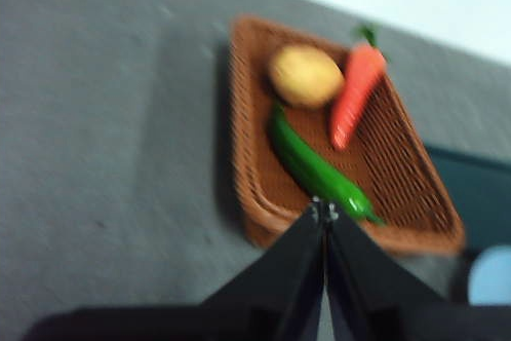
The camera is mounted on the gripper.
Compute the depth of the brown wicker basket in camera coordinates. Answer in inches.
17.0 inches
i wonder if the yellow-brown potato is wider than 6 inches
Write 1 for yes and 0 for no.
0
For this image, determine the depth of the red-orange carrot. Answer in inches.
20.2 inches
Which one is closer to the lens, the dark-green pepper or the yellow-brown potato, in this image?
the dark-green pepper
